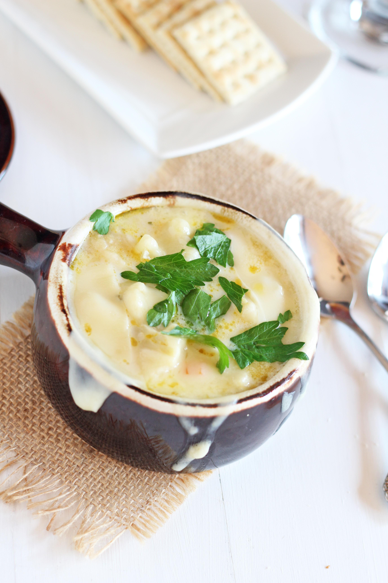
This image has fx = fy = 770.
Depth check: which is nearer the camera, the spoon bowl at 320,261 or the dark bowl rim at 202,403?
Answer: the dark bowl rim
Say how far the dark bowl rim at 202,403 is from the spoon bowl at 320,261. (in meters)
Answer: 0.145 meters
